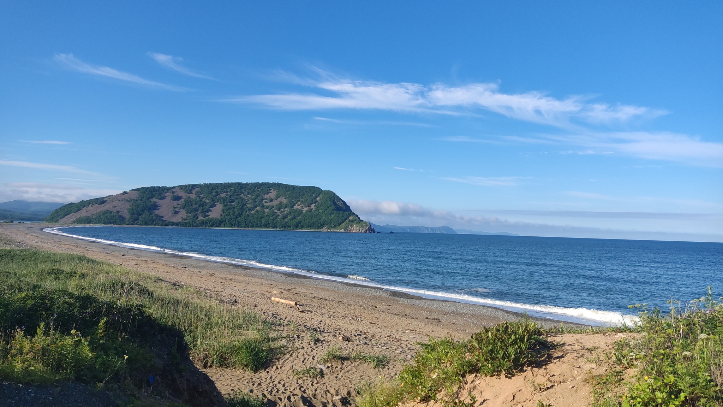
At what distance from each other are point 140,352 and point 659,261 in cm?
7924

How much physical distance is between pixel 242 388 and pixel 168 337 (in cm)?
223

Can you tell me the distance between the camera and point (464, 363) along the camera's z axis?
5.57 metres

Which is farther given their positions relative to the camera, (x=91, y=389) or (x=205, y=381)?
(x=205, y=381)

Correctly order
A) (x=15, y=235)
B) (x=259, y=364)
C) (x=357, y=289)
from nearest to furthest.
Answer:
(x=259, y=364) → (x=357, y=289) → (x=15, y=235)

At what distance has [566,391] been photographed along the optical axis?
4.68 meters

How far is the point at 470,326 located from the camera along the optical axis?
16656 millimetres

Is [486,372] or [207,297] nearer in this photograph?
[486,372]

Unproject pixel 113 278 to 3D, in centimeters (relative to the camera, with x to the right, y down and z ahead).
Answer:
(-831, 253, 1366)

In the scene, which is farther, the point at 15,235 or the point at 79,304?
the point at 15,235

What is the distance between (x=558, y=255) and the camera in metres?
73.5

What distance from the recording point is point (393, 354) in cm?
1034

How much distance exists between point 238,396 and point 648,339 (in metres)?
5.90

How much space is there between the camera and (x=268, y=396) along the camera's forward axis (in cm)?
725

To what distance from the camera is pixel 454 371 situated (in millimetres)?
5641

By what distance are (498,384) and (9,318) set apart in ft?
19.6

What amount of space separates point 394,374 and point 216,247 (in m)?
60.5

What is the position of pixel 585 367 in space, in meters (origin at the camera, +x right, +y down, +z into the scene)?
(2.71, 1.98, 4.93)

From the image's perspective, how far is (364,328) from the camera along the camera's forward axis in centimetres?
1353

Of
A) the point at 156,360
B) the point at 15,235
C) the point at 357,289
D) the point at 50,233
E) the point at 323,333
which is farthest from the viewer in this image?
the point at 50,233

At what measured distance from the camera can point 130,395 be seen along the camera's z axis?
4.21m

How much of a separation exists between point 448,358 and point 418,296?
65.5 feet

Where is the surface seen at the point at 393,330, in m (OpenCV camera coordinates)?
(1.09, 4.31, 13.77)
